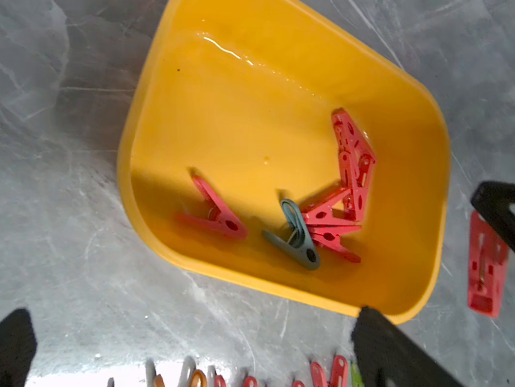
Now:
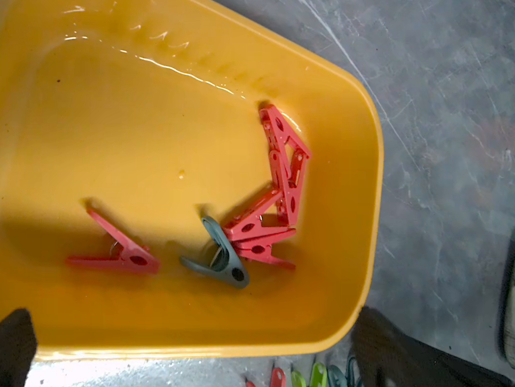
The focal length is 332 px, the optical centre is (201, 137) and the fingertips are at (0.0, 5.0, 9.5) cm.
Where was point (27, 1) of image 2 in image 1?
[188, 0]
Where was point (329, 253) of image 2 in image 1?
[393, 252]
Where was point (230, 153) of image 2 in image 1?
[306, 149]
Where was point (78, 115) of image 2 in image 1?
[190, 99]
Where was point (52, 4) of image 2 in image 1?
[198, 6]
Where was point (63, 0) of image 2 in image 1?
[201, 4]
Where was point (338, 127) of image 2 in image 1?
[406, 138]
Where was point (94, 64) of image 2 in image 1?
[205, 59]
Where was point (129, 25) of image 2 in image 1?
[238, 31]
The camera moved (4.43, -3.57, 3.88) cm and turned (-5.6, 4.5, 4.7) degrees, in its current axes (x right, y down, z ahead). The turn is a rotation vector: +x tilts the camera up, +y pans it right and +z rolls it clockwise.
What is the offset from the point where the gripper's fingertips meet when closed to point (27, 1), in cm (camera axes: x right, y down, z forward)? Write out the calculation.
Same point in image 1: (188, 0)
Lens distortion: small
With the camera's turn undone = (188, 0) rotated by (5.6, -4.5, -4.7) degrees = (147, -38)
Disparity in x = 147 − 27 = 120 px
Pixels from centre = 147 − 201 = -54 px
Depth = (focal length × move right − pixels from centre × move ahead) ÷ disparity = (332 × 4.43 − (-54) × 3.88) ÷ 120 = (1470.76 − (-209.52)) ÷ 120 = 1680.28 ÷ 120 = 14.0 cm
Right of the camera ≈ -7.3 cm
Down from the camera ≈ -5.4 cm
Offset = (right, down, depth) − fingertips = (-7.3, -5.4, 14.0) − (0.0, 5.0, 9.5) = (-7.3, -10.4, 4.5) cm
Between the fingers? no
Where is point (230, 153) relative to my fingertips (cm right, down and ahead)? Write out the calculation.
Same point in image 1: (306, 149)
Lens distortion: small
With the camera's turn undone = (306, 149) rotated by (5.6, -4.5, -4.7) degrees = (277, 109)
Disparity in x = 277 − 230 = 47 px
Pixels from centre = 277 − 201 = 76 px
Depth = (focal length × move right − pixels from centre × move ahead) ÷ disparity = (332 × 4.43 − 76 × 3.88) ÷ 47 = (1470.76 − 294.88) ÷ 47 = 1175.88 ÷ 47 = 25.0 cm
Right of the camera = (x − centre x) × depth ÷ focal length = (230 − 201) × 25.0 ÷ 332 = 2.2 cm
Down from the camera = (y − centre y) × depth ÷ focal length = (153 − 137) × 25.0 ÷ 332 = 1.2 cm
Offset = (right, down, depth) − fingertips = (2.2, 1.2, 25.0) − (0.0, 5.0, 9.5) = (2.2, -3.8, 15.5) cm
Between the fingers? no
